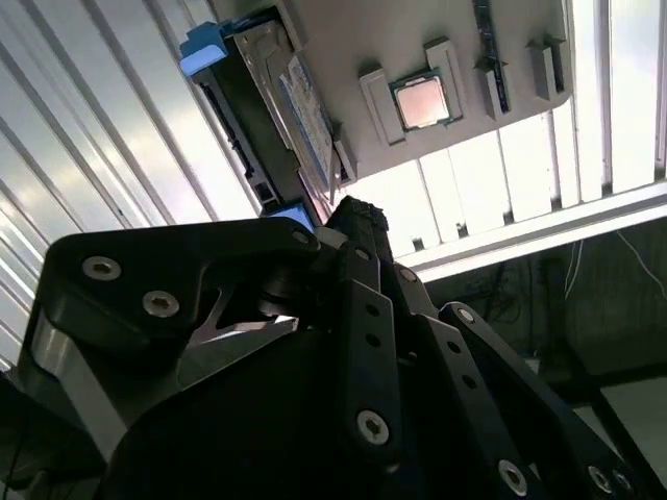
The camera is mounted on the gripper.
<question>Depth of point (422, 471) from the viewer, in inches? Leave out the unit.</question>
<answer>2.7</answer>
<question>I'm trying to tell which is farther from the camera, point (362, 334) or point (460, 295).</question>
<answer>point (460, 295)</answer>
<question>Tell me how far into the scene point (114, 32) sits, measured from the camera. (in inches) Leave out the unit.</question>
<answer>11.3</answer>
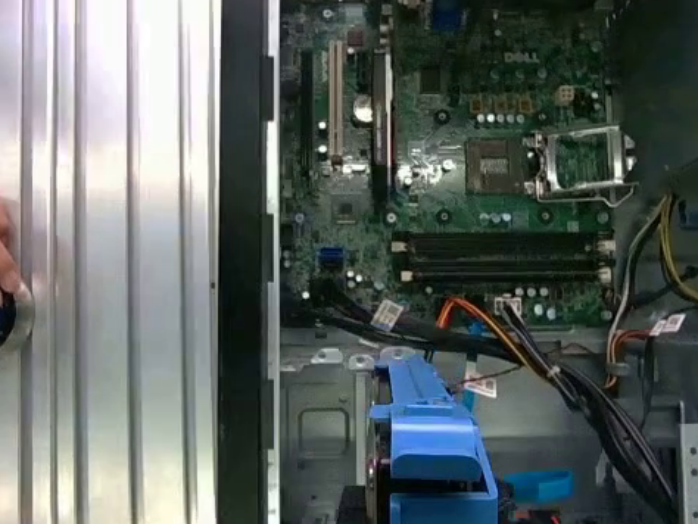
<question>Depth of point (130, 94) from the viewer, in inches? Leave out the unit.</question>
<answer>18.3</answer>
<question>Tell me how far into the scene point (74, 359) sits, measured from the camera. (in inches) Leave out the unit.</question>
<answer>17.4</answer>
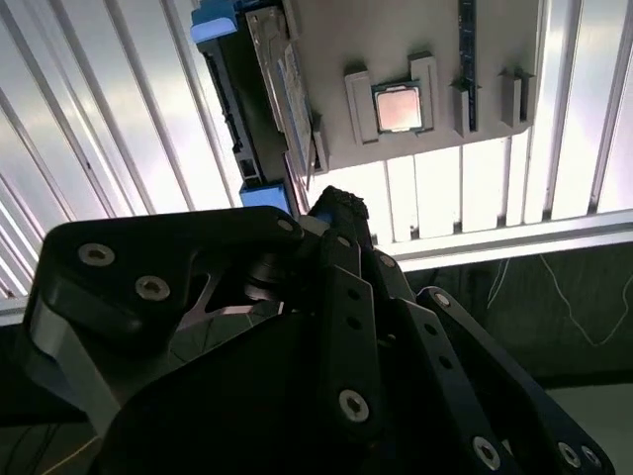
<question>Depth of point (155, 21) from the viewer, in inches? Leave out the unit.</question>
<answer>11.1</answer>
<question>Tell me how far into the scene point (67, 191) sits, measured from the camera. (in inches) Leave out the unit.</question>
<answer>14.2</answer>
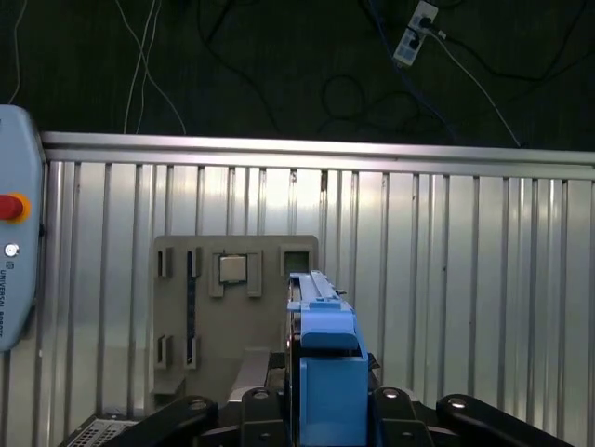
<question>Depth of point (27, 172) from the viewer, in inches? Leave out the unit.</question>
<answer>17.3</answer>
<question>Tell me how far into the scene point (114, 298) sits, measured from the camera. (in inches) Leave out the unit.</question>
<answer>18.6</answer>
